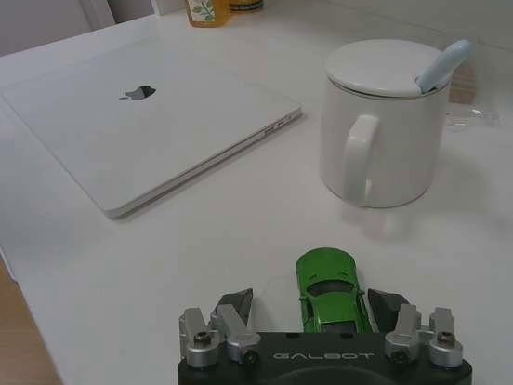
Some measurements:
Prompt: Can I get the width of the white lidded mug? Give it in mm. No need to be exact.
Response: approx. 83mm

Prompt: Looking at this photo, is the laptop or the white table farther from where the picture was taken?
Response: the laptop

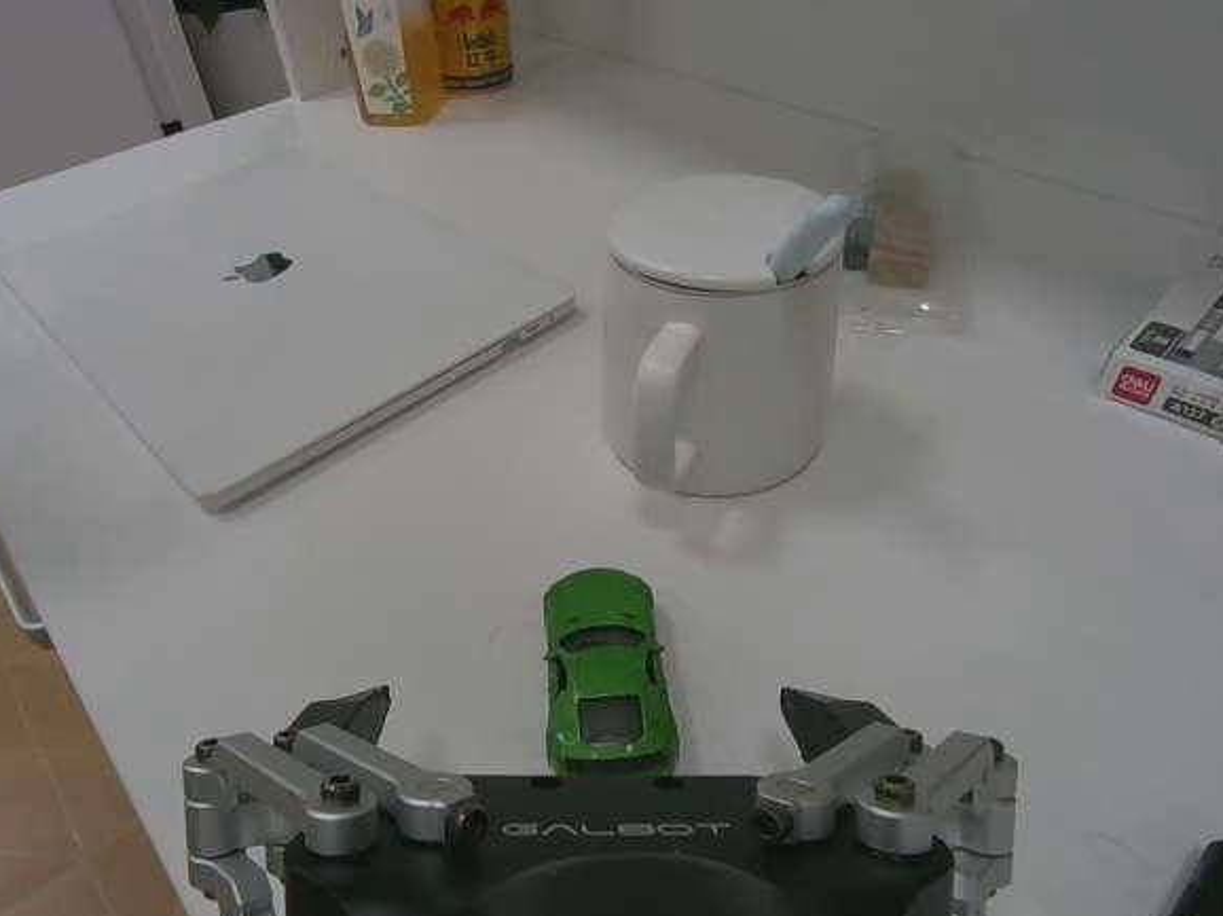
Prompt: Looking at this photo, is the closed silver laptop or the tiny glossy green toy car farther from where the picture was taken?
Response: the closed silver laptop

